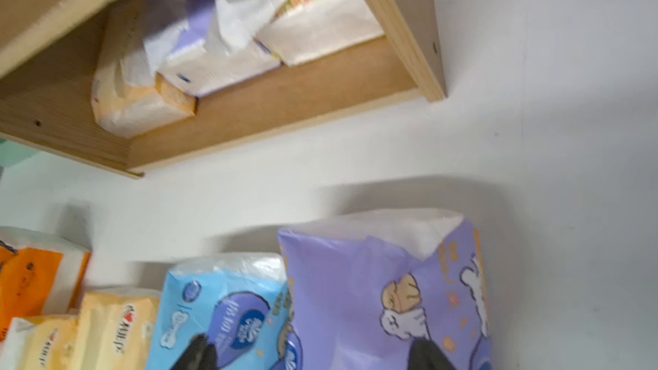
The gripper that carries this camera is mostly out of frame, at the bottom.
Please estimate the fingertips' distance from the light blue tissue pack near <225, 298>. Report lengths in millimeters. The separation between the fingertips and the light blue tissue pack near <225, 298> measures 138 mm.
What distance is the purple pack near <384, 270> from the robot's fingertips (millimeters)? Straight-line range from the fingertips to the purple pack near <384, 270>: 87 mm.
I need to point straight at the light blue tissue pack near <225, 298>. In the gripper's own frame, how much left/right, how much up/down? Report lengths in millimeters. Aligning the claw with the light blue tissue pack near <225, 298> in the tool frame takes 47 mm left and 85 mm down.
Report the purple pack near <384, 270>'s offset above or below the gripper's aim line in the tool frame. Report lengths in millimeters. For the arm to point straight at the purple pack near <384, 270>, its up/down shift in the end effector's frame is 37 mm down.
